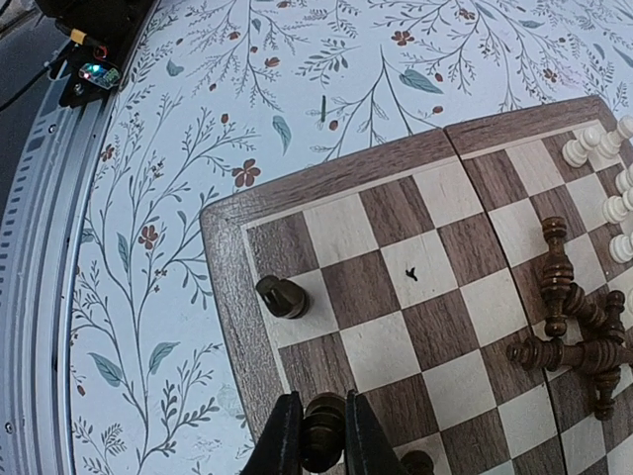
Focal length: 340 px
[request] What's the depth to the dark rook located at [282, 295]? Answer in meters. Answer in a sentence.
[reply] The distance between the lens and the dark rook located at [282, 295] is 0.120 meters.
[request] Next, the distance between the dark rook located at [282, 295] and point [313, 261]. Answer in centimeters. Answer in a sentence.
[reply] The distance separating the dark rook located at [282, 295] and point [313, 261] is roughly 4.2 centimeters.
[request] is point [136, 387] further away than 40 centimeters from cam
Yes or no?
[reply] no
